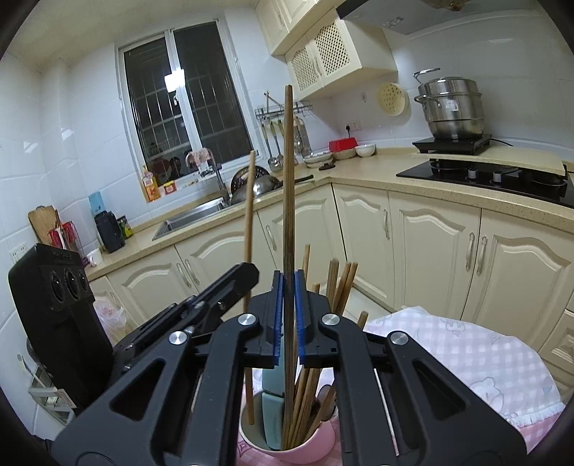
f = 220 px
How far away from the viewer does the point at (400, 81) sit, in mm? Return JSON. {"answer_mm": 1030}
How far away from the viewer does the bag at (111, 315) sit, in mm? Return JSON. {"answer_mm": 743}
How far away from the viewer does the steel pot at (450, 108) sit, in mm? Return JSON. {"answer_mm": 575}
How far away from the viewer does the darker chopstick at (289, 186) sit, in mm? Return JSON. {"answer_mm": 137}
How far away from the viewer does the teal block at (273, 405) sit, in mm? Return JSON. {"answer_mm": 165}
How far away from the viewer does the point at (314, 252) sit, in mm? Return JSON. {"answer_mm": 1250}
